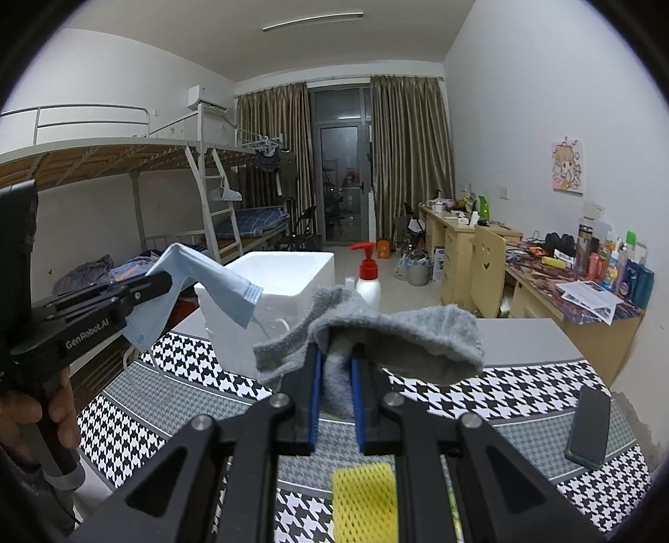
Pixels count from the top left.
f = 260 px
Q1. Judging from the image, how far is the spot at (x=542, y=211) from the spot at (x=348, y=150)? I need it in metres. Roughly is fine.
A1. 3.1 metres.

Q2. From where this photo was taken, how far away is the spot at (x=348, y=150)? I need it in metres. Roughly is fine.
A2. 3.6 metres.

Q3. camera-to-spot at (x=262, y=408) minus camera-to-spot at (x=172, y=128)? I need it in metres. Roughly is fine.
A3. -2.1 metres.

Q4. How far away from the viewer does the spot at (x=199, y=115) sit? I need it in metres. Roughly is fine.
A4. 1.5 metres.

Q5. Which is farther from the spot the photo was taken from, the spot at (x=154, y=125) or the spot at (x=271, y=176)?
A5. The spot at (x=271, y=176).

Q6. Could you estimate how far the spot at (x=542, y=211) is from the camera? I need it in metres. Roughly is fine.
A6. 1.2 metres.

